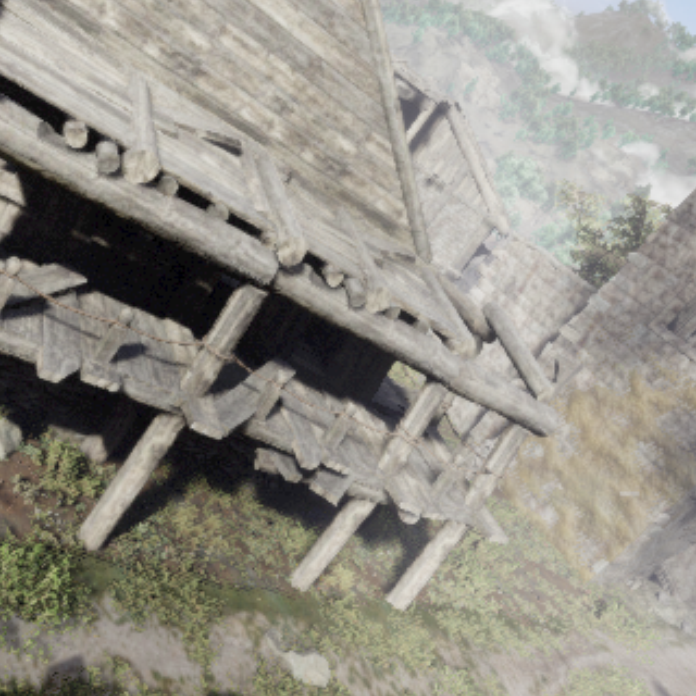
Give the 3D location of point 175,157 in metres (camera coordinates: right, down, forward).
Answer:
(-2.23, -2.43, 8.58)

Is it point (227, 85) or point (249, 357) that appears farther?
point (249, 357)

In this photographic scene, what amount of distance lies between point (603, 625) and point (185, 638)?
1416 cm

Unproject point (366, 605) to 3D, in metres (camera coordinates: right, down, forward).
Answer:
(0.27, 4.94, 13.68)

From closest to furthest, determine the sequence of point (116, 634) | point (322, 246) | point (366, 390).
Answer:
point (116, 634) < point (322, 246) < point (366, 390)

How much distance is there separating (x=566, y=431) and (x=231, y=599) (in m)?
14.9

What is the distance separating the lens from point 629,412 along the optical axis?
22184 mm

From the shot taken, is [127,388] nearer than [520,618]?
Yes

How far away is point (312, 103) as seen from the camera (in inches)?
432

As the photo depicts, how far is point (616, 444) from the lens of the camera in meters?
22.2

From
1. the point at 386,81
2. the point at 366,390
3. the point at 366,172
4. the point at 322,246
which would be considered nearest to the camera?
the point at 322,246

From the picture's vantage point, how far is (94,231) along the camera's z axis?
33.0 ft

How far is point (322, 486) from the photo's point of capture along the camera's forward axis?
11.1m

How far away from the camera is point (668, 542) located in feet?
76.3

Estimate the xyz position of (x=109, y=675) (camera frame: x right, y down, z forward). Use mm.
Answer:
(-2982, 4044, 8401)

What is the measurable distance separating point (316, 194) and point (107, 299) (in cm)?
388

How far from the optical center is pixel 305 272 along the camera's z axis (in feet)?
32.4

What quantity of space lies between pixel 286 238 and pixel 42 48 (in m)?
3.79

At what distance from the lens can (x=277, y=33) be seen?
10204 millimetres

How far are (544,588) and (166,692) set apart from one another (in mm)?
13274

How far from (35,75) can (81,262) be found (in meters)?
3.38

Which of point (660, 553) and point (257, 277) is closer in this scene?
point (257, 277)

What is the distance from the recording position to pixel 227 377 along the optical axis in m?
11.1
